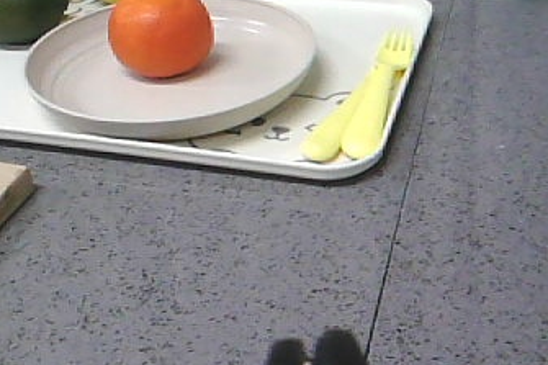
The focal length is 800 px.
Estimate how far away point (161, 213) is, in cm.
44.4
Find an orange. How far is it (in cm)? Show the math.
Location: (161, 30)
Endpoints: (110, 40), (212, 23)
Apparent size = √((212 − 110)² + (40 − 23)²) = 103 px
Actual size ≈ 6.9 cm
Distance from the camera = focal length × actual size / apparent size = 800 × 6.9 / 103 = 53.6 cm
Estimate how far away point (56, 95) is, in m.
0.547
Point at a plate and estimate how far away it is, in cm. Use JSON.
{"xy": [264, 54], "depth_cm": 58.8}
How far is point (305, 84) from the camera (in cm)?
56.0
